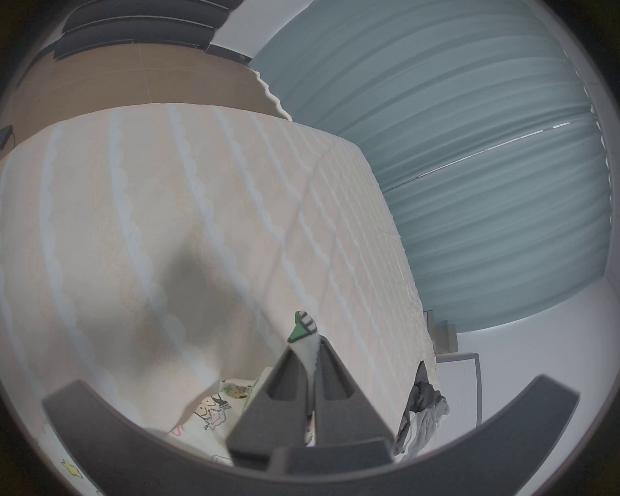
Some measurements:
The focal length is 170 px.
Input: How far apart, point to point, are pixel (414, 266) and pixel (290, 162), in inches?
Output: My estimate is 53.2 inches.
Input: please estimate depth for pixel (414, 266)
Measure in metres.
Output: Somewhere near 1.255 metres.
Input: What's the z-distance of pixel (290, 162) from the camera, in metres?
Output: Roughly 0.297 metres from the viewpoint.
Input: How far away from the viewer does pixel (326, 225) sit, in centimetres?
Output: It's roughly 32.6 centimetres from the lens.
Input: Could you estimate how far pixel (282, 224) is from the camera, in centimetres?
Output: That's 23.5 centimetres.
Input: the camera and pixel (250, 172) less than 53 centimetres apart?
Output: Yes
